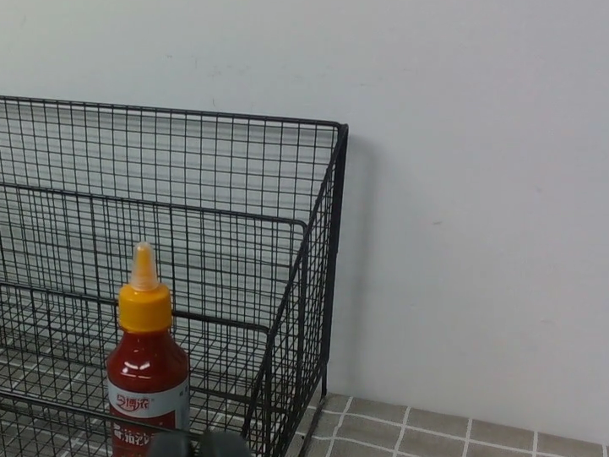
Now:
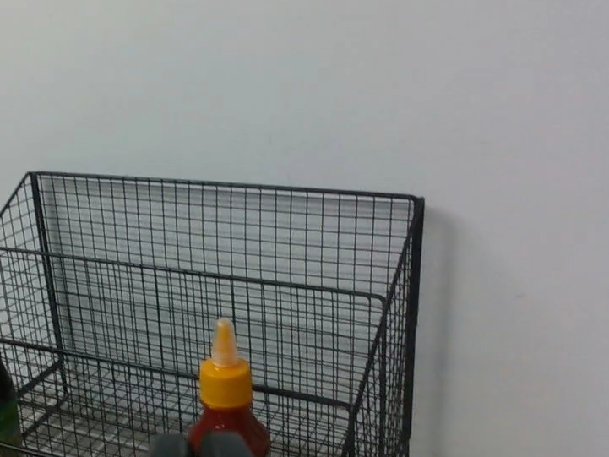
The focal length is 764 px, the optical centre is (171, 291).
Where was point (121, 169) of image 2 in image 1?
[40, 89]
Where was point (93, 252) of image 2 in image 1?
[13, 179]
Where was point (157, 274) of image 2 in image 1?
[80, 202]
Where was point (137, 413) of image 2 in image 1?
[60, 342]
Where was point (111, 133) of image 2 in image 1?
[29, 50]
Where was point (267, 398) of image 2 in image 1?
[187, 323]
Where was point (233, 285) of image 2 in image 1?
[157, 212]
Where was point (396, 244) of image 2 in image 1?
[319, 171]
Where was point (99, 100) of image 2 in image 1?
[15, 14]
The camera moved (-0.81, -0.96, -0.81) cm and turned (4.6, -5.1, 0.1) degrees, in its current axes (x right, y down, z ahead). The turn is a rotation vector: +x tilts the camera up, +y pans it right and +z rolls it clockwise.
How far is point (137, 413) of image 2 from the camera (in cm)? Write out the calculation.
Match in image 1: (60, 342)
Lens distortion: small
With the camera's turn undone = (60, 342) rotated by (-4.6, 5.1, -0.1) degrees = (128, 404)
Shift in x = 128 − 137 = -9 px, too small to triangulate
Estimated depth ≈ 77.9 cm
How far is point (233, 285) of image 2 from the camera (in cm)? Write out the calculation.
Match in image 1: (157, 212)
Lens distortion: small
With the camera's turn undone = (157, 212) rotated by (-4.6, 5.1, -0.1) degrees = (225, 274)
Shift in y = 274 − 285 = -11 px
Pixels from centre = 274 − 291 = -17 px
Depth = (focal length × move down − pixels from centre × move ahead) ÷ shift = (764 × (-0.96) − (-17) × (-0.81)) ÷ (-11) = (-733.44 − 13.77) ÷ (-11) = -747.21 ÷ (-11) = 67.9 cm
